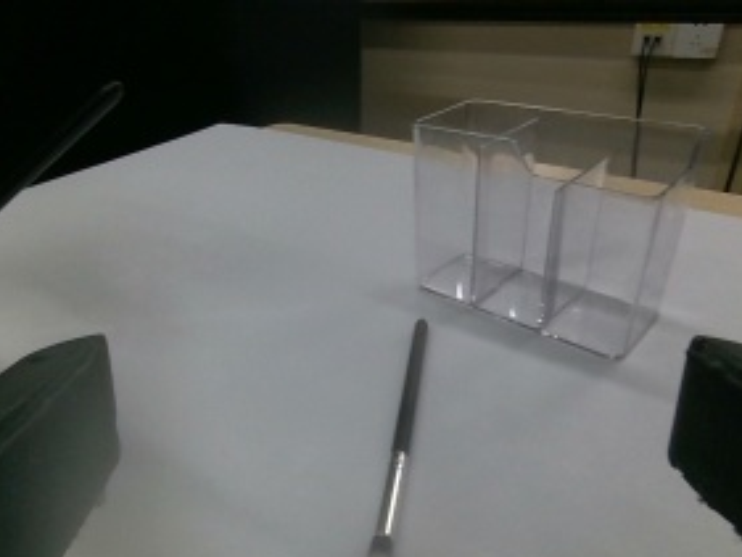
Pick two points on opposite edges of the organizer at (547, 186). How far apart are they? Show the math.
True size ≈ 11.3 cm
Opposite edges: (508, 321), (565, 113)
Apparent size = √((565 − 508)² + (321 − 113)²) = 216 px
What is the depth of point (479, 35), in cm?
151.0
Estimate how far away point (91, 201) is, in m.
0.52
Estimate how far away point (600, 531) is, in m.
0.20
